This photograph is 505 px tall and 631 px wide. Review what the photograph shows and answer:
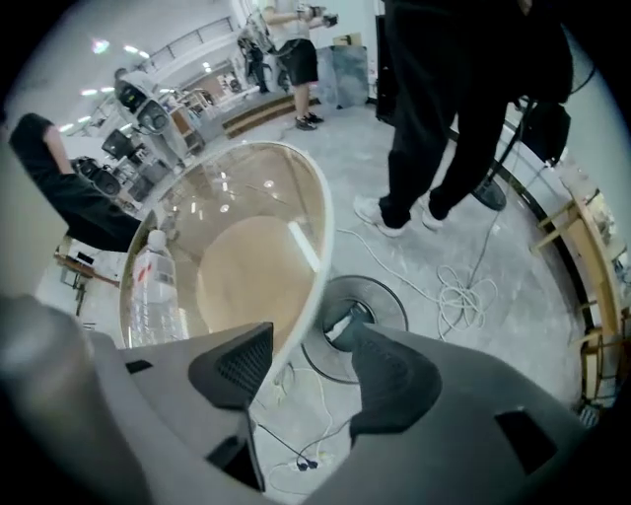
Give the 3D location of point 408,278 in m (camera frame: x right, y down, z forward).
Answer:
(0.392, 0.132, 0.557)

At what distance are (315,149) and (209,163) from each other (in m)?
0.94

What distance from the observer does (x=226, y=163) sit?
39.4 cm

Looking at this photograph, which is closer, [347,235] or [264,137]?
[347,235]

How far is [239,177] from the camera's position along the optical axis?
42.6cm

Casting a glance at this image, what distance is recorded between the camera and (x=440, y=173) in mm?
776

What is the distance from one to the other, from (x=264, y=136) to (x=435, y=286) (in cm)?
199.9

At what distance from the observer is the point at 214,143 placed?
69.50 inches

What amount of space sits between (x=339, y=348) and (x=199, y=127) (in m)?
3.33

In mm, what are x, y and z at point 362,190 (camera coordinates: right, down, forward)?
(269, -323, 799)

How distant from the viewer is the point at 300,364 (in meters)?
0.47

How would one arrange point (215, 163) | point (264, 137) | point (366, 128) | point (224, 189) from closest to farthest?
point (215, 163), point (224, 189), point (366, 128), point (264, 137)

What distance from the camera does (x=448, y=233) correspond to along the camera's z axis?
59.9 centimetres

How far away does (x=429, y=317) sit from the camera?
47.3cm

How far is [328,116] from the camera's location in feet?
4.61

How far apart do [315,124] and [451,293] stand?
1824 millimetres

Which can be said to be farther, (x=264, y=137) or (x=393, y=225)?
(x=264, y=137)

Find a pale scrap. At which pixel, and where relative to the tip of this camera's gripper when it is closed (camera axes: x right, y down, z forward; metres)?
(343, 324), offset (0.115, 0.245, 0.418)

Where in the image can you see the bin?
(389, 301)
